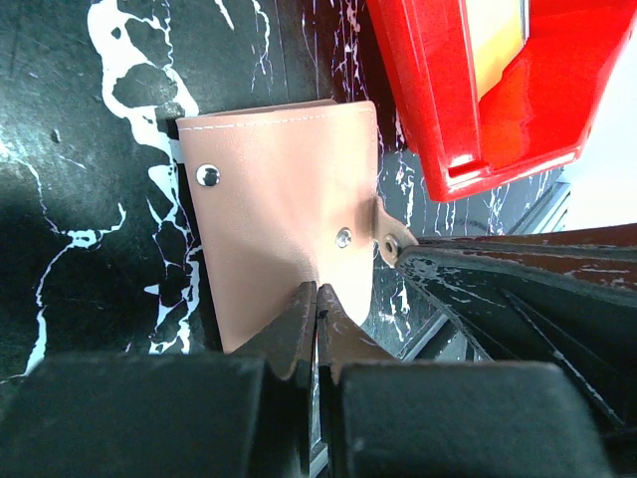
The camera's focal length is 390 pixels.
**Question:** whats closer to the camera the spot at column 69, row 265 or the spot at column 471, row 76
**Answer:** the spot at column 69, row 265

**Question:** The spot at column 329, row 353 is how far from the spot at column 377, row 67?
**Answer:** 5.7 inches

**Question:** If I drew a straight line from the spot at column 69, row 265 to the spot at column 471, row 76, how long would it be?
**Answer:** 6.1 inches

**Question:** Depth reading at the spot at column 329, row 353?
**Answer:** 3.2 inches

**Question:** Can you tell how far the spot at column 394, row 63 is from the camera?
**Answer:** 6.0 inches

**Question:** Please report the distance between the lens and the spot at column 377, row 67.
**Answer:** 7.0 inches

